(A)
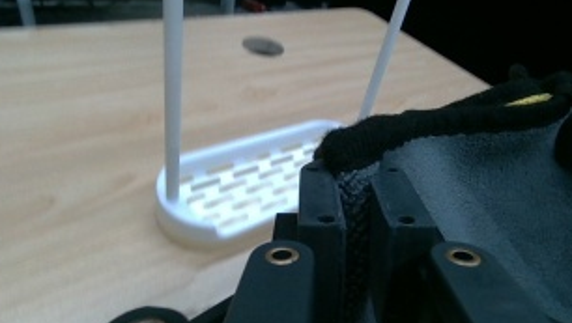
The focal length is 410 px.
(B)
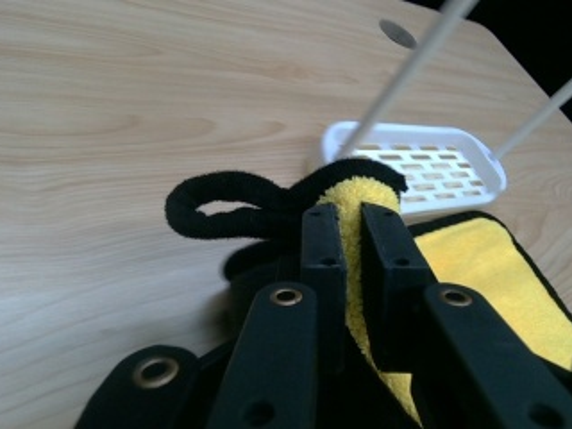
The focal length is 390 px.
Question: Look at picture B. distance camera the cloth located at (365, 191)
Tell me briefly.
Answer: I'd say 9.7 centimetres.

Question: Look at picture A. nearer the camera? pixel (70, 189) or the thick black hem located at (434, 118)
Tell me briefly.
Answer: the thick black hem located at (434, 118)

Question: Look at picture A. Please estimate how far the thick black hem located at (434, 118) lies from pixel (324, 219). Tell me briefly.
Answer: roughly 7.4 centimetres

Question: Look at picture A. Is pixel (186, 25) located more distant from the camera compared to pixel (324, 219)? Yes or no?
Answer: yes

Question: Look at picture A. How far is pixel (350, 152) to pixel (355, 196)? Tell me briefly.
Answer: They're about 1.4 centimetres apart.

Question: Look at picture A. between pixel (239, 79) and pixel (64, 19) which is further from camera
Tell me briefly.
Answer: Pixel (64, 19) is further away.

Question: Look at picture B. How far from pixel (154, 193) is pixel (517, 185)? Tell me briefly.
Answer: Around 31.3 centimetres.

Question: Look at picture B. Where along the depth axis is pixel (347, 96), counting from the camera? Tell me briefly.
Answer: I'd say 31.1 centimetres.

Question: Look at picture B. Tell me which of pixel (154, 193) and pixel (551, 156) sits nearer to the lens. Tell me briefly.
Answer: That's pixel (154, 193).

